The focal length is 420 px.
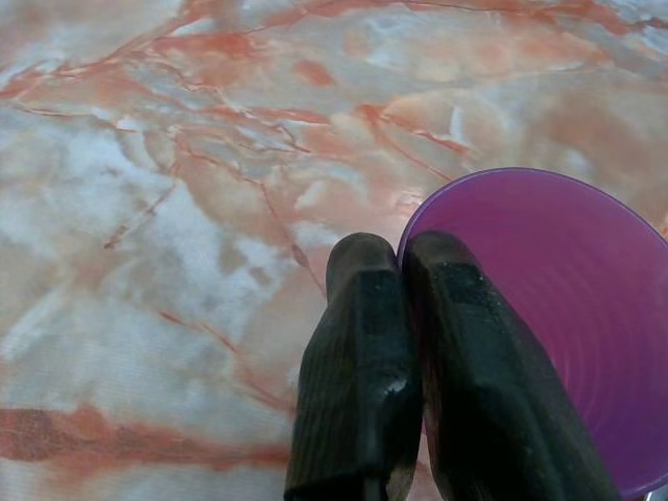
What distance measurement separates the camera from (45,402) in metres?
0.15

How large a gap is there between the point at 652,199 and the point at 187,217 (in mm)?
266

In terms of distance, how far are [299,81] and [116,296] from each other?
160 millimetres

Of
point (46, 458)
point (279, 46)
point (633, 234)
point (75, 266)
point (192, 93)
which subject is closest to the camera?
point (633, 234)

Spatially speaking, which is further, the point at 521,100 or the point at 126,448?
the point at 521,100

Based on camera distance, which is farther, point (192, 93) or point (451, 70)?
point (451, 70)

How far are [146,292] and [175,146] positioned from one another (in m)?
0.08

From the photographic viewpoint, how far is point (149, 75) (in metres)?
0.24

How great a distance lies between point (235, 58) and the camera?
25.5 cm

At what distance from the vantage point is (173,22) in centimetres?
26.4

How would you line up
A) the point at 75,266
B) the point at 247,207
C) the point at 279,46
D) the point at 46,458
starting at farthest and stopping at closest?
the point at 279,46 > the point at 247,207 > the point at 75,266 > the point at 46,458

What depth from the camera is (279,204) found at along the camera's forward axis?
20.5 centimetres

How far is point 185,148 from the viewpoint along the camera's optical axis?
21.4cm

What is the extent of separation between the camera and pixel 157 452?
0.475 ft

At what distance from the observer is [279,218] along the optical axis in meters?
0.20

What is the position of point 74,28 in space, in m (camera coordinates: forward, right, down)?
(0.249, -0.152, -0.130)

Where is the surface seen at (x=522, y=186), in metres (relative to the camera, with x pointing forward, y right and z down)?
(0.111, 0.052, -0.016)

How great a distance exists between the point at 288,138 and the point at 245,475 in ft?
0.53

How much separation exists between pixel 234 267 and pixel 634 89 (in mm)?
318

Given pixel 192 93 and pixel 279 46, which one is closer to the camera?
pixel 192 93

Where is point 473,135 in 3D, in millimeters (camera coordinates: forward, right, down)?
(251, 87, -67)

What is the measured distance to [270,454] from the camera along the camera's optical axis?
150mm
